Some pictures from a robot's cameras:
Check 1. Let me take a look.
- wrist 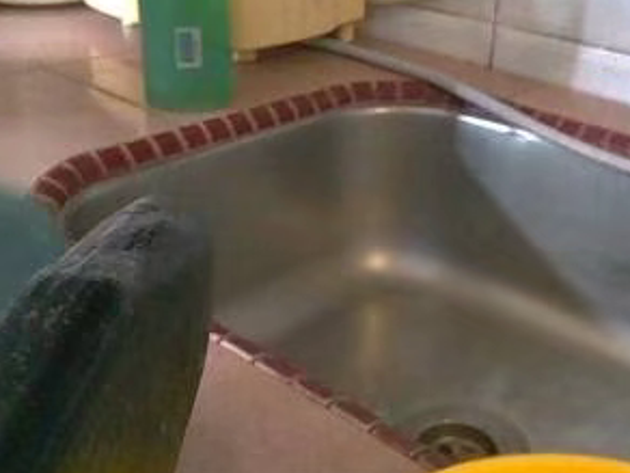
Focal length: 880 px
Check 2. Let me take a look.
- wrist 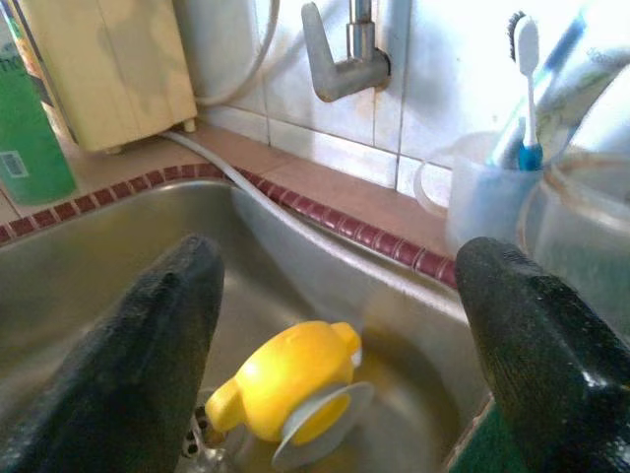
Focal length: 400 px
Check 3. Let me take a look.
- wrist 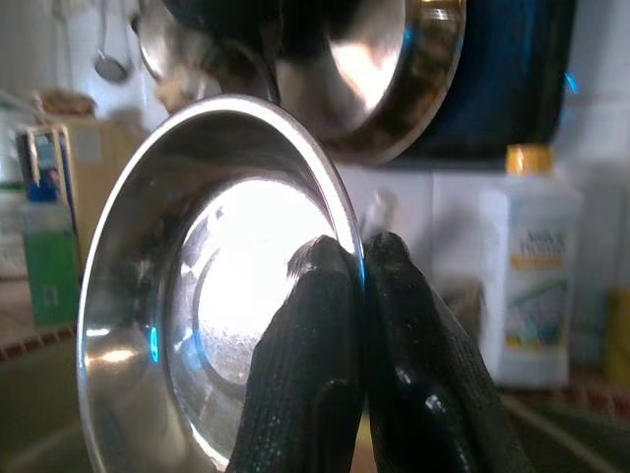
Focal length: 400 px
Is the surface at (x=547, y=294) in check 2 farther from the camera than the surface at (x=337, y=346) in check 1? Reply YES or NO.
NO

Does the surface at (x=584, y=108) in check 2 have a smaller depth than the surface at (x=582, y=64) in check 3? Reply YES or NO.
YES

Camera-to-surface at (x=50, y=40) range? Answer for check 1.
about 74.6 cm

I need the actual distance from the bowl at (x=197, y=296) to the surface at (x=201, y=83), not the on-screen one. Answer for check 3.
about 29.6 cm

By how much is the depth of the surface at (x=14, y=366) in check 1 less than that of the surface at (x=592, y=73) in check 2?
10.2 cm

